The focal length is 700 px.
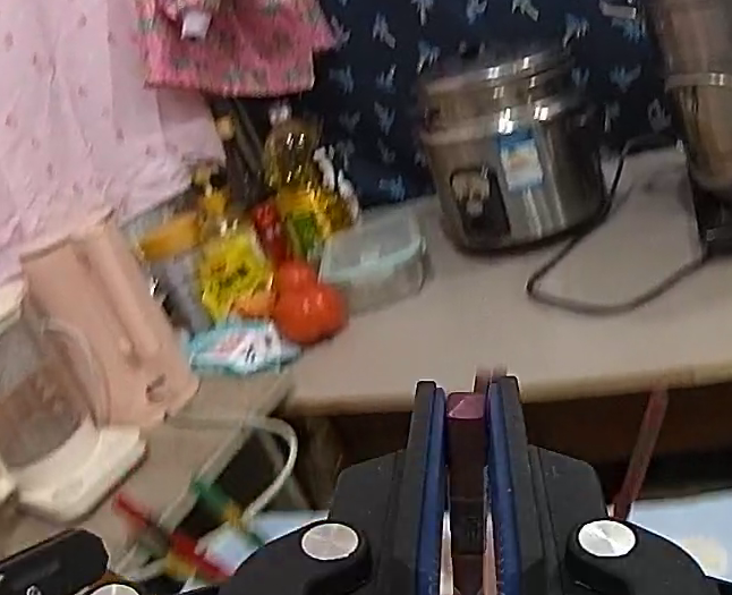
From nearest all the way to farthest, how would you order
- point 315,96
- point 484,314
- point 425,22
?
point 484,314 < point 425,22 < point 315,96

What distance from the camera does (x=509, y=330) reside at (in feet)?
2.551

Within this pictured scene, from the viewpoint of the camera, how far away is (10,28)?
3.015ft

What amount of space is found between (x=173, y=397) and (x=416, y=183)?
0.712 metres

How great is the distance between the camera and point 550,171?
2.938 feet

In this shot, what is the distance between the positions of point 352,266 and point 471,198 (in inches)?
7.27

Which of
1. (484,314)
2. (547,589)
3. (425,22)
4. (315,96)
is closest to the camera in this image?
(547,589)

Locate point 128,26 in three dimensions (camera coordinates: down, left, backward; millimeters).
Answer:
(-458, 429, -1115)

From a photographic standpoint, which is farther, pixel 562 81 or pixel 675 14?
pixel 562 81

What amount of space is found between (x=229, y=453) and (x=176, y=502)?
8.9cm

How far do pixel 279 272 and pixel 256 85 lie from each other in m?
0.405

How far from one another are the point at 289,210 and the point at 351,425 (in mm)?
367

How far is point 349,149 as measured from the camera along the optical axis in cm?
135.5

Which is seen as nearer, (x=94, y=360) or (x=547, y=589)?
(x=547, y=589)

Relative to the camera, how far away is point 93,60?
1088 millimetres

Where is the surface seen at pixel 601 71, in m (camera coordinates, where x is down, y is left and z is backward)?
(-0.371, -0.383, -1.066)

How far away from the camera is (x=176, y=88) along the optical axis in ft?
3.910

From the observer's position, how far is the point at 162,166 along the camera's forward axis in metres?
1.200

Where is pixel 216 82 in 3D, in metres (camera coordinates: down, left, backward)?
(-0.371, 0.270, -1.177)

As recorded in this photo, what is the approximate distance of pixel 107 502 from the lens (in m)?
0.677

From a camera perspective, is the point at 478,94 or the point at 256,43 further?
the point at 256,43

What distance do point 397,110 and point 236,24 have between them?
339 millimetres

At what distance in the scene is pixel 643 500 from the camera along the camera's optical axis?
1.037 metres
